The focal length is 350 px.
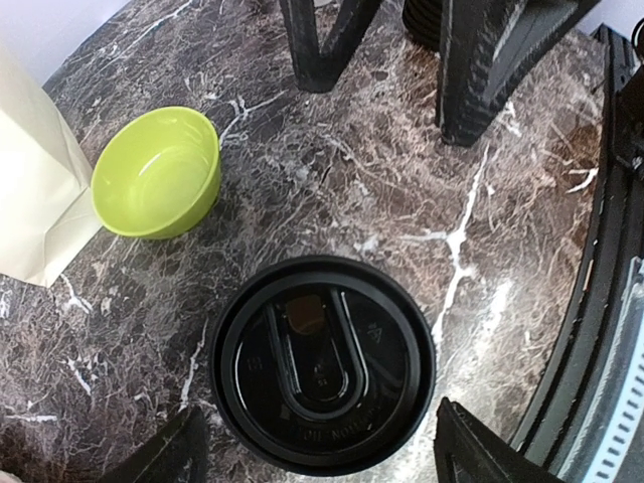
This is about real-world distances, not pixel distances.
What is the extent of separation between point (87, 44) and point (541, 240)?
25.17 inches

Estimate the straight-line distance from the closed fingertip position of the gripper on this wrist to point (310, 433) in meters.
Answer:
0.018

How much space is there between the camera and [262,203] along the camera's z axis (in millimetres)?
272

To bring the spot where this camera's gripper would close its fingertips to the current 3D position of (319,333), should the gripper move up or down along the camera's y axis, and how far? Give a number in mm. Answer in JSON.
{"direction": "up", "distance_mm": 22}

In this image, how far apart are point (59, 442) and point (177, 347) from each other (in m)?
0.164

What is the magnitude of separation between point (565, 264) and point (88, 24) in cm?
72.2

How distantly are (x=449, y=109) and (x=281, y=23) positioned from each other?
0.358 m

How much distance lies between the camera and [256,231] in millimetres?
265

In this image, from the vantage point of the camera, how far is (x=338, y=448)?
0.343 feet

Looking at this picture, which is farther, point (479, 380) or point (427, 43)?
point (427, 43)

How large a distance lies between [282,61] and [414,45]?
143mm

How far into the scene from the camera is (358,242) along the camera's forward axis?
25.5 centimetres

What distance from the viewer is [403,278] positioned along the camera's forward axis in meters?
0.243

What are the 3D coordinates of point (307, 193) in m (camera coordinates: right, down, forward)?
(-0.005, -0.039, 0.272)

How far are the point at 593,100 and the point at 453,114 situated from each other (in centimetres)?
37.7

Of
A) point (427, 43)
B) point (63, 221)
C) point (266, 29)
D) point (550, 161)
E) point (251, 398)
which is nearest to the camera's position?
point (251, 398)

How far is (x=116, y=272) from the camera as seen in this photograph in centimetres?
26.5

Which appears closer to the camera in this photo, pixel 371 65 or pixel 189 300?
pixel 189 300

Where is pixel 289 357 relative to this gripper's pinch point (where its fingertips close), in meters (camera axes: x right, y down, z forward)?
(-0.011, -0.014, 0.023)

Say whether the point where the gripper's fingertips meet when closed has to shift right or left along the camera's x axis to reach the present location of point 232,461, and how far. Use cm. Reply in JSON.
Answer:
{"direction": "left", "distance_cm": 6.0}

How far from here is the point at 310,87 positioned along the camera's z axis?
0.130m

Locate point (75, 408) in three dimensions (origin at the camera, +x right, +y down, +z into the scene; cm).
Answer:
(-20.7, 14.4, 22.8)

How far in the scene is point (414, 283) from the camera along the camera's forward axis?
24.1 cm

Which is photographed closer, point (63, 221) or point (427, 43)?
point (63, 221)

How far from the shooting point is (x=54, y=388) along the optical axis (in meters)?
0.234

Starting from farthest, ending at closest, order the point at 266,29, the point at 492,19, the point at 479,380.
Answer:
the point at 266,29, the point at 479,380, the point at 492,19

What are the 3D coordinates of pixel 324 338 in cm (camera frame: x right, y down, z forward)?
(0.4, 3.3, 11.7)
